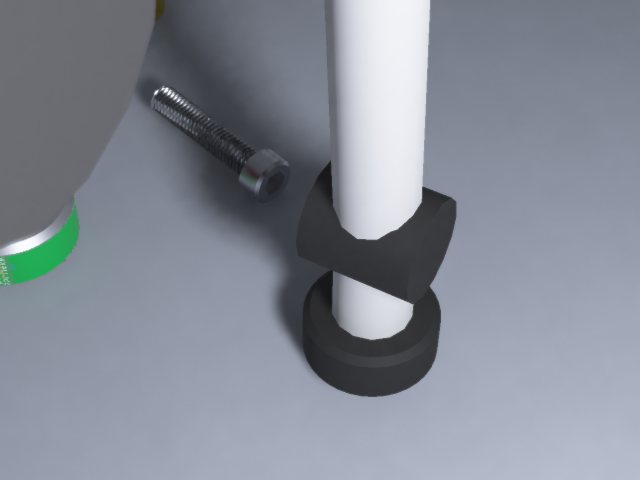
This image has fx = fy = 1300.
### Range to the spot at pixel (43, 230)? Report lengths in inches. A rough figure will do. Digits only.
30

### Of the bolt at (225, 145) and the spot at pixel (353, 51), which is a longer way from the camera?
bolt at (225, 145)

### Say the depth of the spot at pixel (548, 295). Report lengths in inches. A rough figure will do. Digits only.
31

